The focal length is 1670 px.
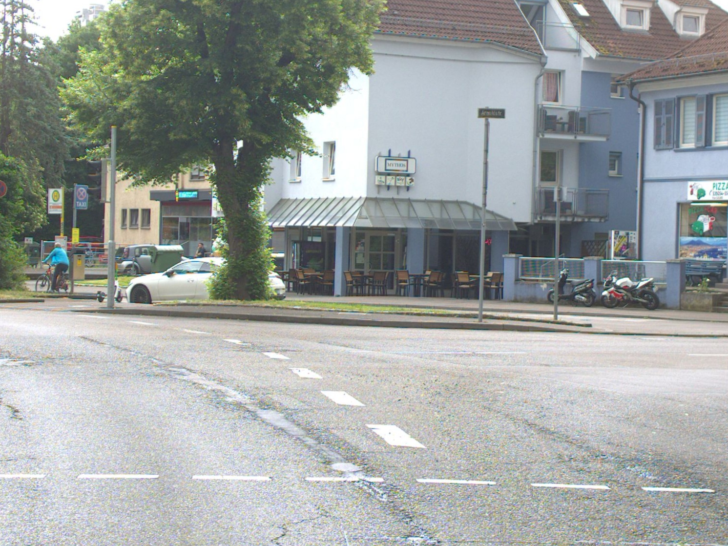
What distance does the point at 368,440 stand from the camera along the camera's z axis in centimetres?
1276

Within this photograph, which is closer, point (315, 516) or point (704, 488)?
point (315, 516)

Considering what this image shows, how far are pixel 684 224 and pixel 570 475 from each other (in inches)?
1713

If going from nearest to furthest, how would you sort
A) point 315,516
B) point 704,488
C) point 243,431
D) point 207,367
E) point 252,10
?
point 315,516 → point 704,488 → point 243,431 → point 207,367 → point 252,10

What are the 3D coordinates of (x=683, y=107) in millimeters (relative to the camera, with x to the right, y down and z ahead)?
(10231, -5257, 53673)

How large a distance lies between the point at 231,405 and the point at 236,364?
16.7 feet

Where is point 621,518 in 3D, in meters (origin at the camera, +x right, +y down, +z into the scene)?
(1.44, 1.37, 9.40)

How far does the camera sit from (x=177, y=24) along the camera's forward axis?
3470 cm

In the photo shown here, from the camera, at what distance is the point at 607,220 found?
59209 mm

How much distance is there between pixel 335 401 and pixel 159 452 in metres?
4.42

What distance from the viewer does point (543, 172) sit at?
192 feet

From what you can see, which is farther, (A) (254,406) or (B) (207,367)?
(B) (207,367)

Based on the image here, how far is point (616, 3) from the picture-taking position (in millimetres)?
62729

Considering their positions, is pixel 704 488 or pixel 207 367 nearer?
pixel 704 488

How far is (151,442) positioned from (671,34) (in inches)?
2087

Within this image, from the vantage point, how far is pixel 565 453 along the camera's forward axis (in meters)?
12.5

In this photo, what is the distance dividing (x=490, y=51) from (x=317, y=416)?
4466cm

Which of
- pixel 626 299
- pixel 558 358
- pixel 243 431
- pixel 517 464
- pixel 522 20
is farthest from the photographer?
pixel 522 20

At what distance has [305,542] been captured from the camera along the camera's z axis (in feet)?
27.5

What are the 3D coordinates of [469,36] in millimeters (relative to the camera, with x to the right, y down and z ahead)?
(3630, -8045, 57284)

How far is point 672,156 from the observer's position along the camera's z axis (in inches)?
2134

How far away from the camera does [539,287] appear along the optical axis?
52.0 metres

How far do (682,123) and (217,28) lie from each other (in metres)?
22.1
